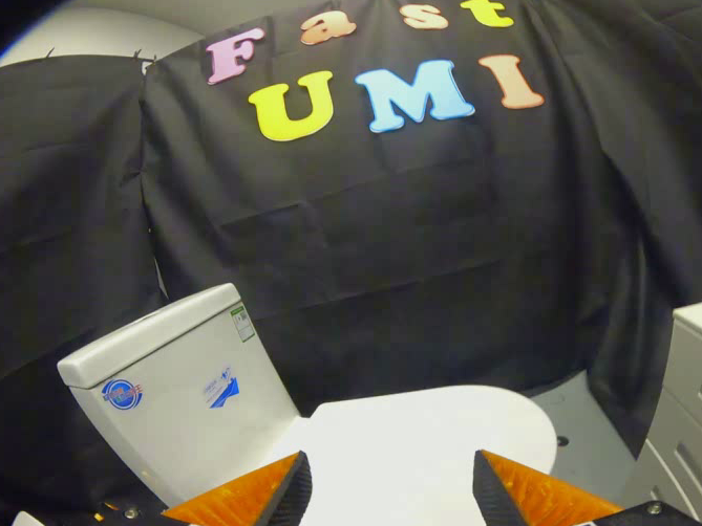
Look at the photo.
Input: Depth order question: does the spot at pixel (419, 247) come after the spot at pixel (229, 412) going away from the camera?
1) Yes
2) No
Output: 1
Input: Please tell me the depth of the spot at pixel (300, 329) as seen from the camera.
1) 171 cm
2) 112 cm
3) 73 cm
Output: 2
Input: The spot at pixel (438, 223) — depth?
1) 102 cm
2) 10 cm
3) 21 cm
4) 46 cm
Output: 1
